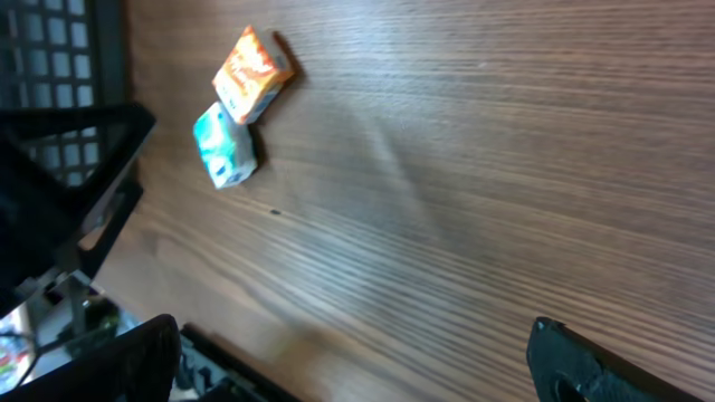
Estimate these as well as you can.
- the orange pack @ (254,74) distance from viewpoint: 30.8 centimetres
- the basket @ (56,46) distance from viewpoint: 41.2 centimetres
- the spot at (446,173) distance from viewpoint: 26.1 centimetres
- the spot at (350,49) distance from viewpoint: 28.6 centimetres
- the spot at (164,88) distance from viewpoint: 43.8 centimetres
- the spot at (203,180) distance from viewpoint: 42.9 centimetres
